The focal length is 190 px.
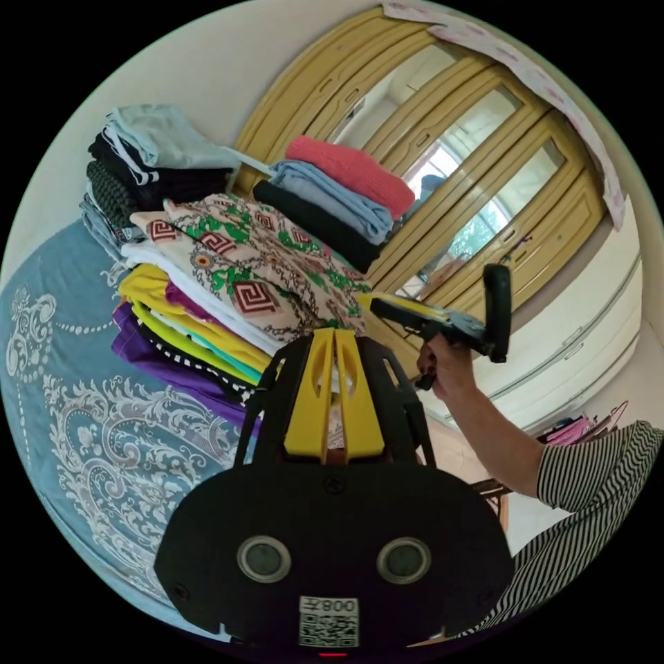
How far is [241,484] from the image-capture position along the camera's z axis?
0.146 feet

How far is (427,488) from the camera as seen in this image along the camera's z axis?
0.143 ft

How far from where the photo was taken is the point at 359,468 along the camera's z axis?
5.1 centimetres

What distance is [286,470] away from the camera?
0.05 meters

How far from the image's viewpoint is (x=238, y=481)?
4.5cm

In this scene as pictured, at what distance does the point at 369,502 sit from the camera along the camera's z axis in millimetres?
42

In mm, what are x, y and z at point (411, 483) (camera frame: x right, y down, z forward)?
(23, 43, 46)

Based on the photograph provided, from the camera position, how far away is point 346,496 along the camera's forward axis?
44 mm

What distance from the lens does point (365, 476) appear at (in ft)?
0.16

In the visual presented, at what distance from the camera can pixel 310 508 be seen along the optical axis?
1.61 inches
